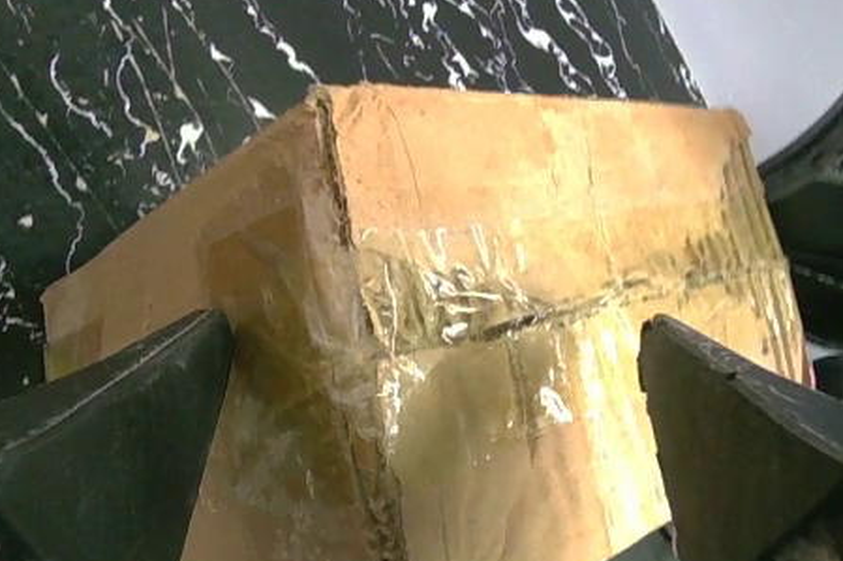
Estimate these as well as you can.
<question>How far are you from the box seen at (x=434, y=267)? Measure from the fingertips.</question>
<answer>Around 0.018 metres</answer>
